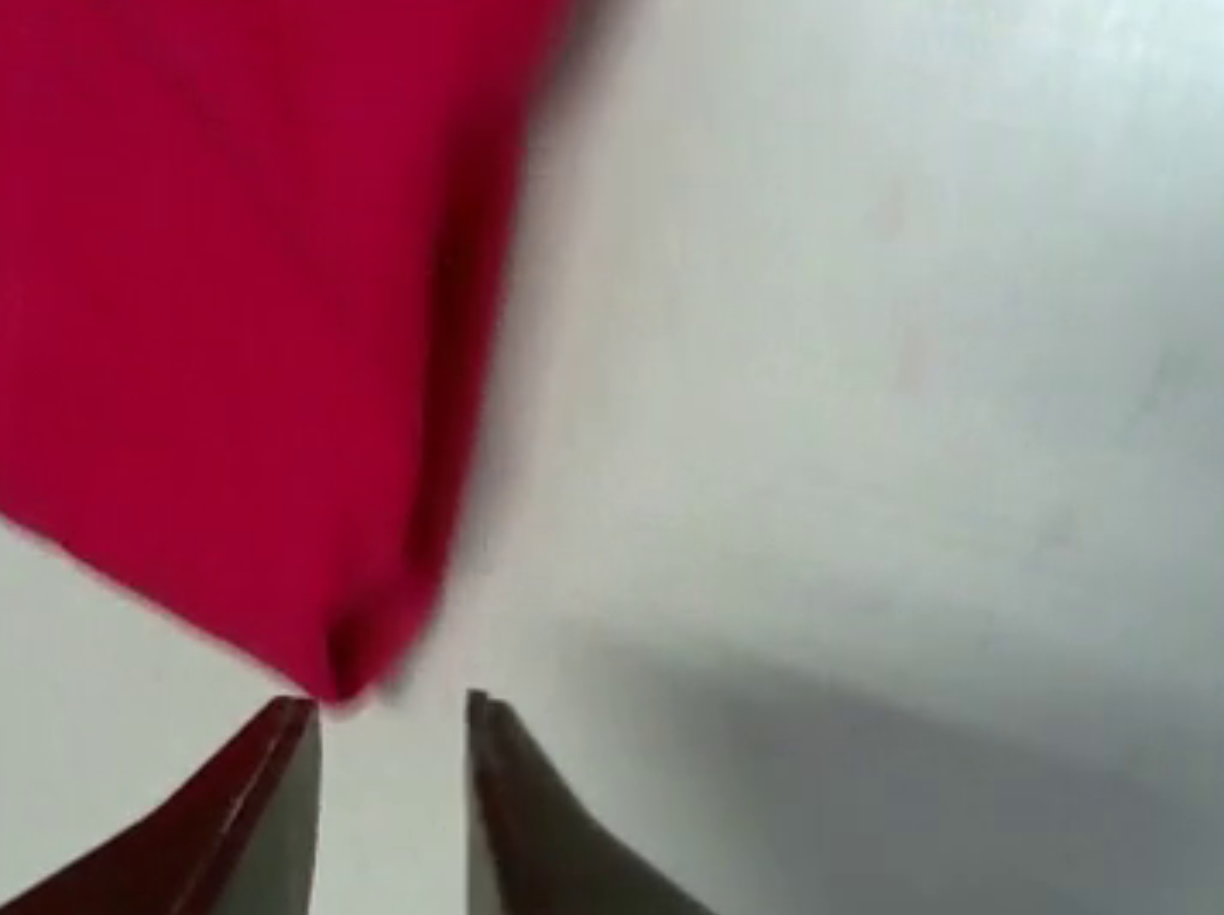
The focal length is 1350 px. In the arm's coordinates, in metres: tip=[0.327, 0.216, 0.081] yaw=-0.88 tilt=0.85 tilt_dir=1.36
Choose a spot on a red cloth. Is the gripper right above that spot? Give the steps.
Red cloth: at (114, 59)
Going straight down, the gripper lands at: (673, 595)
Offset right in the picture ≈ -0.098 m
Offset up in the picture ≈ 0.081 m
Picture right, in the arm's axes = (cos(yaw), sin(yaw)) = (cos(-0.88), sin(-0.88)) = (0.637, -0.771)
Picture up, in the arm's axes = (-sin(yaw), cos(yaw)) = (0.771, 0.637)
Move = offset right × picture right + offset up × picture up = -0.098 × (0.637, -0.771) + 0.081 × (0.771, 0.637) = (0.000, 0.127) m
New position = tip + move = (0.327, 0.216) + (0.000, 0.127) = (0.327, 0.343) m
Distance to move = √(0.000² + 0.127²) = 0.127 m
Lined up (within 0.02 m)? 0.127 ≥ 0.02, so no
